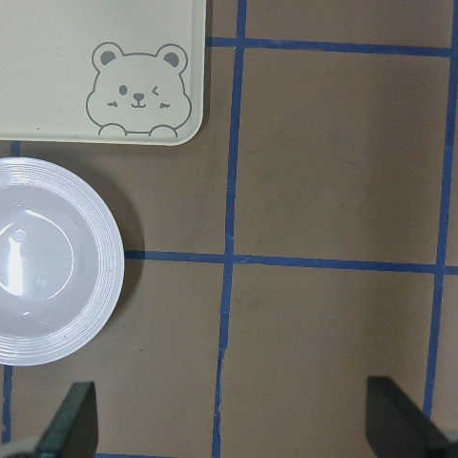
With respect to the picture, does the plate at <20, 250> head down or up to reach the tray at <52, 71>? up
So, are my fingers currently right of the tray at <52, 71>? Yes.
Is the plate at <20, 250> positioned left of the gripper? Yes.
